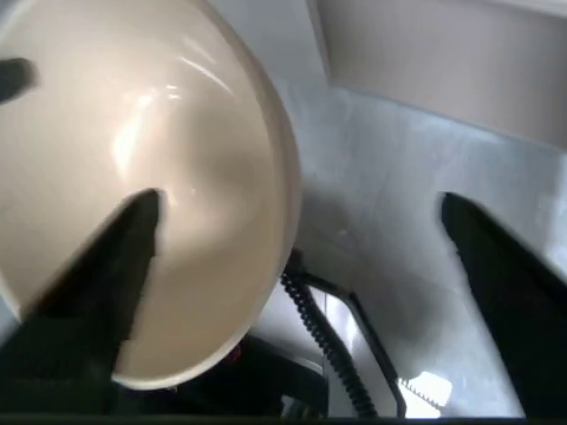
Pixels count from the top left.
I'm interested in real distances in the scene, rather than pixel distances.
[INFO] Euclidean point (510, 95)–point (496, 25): 3.7 in
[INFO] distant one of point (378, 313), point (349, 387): point (378, 313)
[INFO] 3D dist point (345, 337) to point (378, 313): 10.7 in
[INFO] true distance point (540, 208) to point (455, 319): 8.9 in
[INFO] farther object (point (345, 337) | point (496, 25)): point (496, 25)
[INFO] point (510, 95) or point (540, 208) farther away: point (540, 208)
